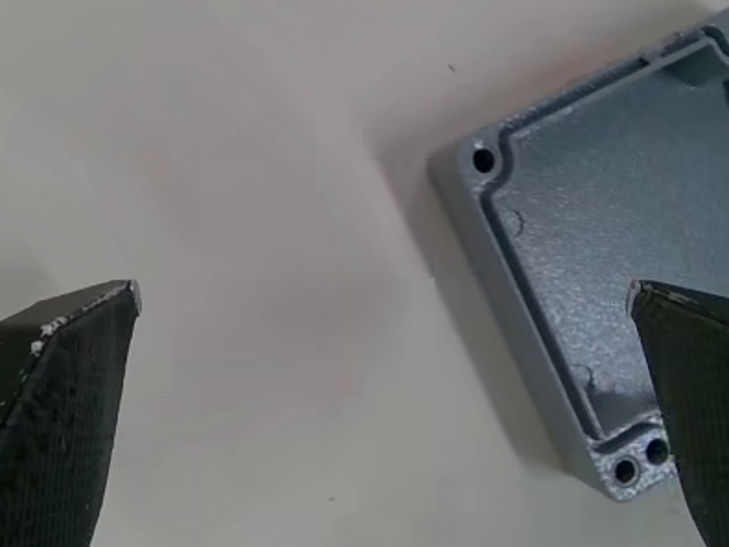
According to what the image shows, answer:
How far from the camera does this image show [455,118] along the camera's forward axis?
0.456 feet

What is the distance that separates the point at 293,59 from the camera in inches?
5.22

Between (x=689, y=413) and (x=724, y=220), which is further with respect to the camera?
(x=724, y=220)

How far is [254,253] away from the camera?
132mm

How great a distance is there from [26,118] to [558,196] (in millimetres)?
99

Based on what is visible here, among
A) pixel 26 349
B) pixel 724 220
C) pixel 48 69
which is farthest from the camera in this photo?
pixel 724 220

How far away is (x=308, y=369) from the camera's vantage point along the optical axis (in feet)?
0.440

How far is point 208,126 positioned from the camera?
0.129 meters

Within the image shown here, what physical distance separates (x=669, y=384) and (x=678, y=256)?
2.31 inches

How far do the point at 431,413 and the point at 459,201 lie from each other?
0.040m

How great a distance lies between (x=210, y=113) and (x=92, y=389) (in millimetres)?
64

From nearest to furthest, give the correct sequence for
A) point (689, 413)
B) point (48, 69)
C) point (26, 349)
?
point (26, 349) → point (689, 413) → point (48, 69)

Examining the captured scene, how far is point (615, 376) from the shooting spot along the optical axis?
14.6 centimetres

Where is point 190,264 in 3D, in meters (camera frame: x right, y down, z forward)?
(-0.031, -0.002, 0.129)

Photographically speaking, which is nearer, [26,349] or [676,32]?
[26,349]

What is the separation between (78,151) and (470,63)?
0.244 ft

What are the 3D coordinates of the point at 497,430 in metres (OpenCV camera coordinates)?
(0.025, 0.030, 0.142)

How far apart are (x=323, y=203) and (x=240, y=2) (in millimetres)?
40

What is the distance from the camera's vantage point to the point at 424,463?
0.456 ft

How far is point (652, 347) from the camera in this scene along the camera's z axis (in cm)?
10.2

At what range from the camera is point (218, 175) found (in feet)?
0.426

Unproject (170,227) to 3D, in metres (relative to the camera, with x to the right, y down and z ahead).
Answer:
(-0.035, -0.008, 0.128)

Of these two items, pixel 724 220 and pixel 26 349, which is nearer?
pixel 26 349
